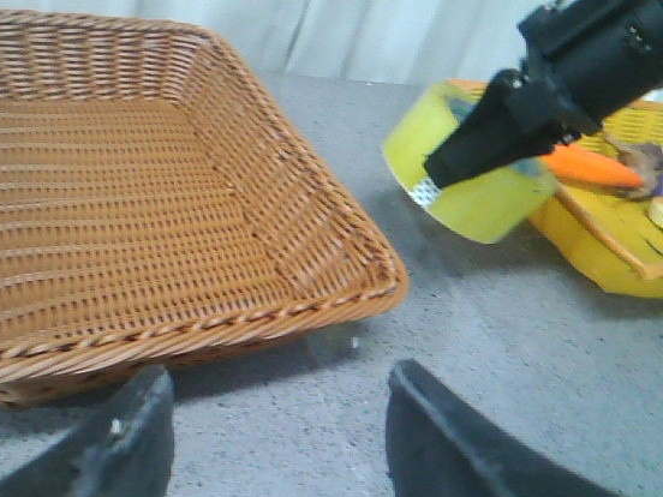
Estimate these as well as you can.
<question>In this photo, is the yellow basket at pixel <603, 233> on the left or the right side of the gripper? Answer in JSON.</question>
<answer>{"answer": "right"}</answer>
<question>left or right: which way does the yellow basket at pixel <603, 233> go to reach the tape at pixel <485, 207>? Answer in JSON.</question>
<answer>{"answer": "left"}</answer>
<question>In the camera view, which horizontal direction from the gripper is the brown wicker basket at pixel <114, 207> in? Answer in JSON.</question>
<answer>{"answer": "left"}</answer>
